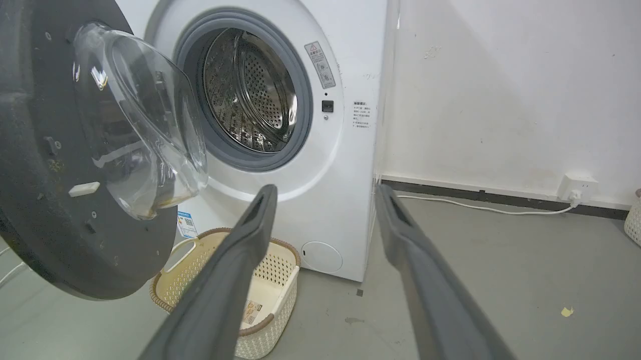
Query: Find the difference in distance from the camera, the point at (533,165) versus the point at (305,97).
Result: 394 mm.
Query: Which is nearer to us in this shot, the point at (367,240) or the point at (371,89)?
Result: The point at (371,89).
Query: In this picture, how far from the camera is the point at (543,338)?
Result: 523 mm.
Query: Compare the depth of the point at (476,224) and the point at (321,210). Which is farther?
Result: The point at (476,224).
